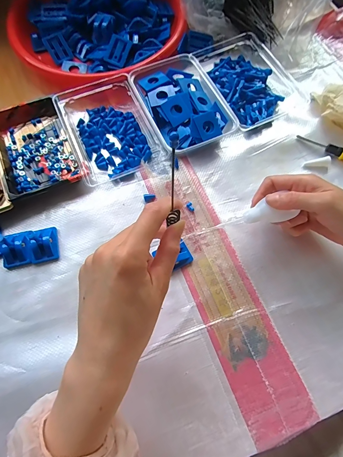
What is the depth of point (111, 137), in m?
0.392
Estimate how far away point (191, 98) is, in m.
0.393
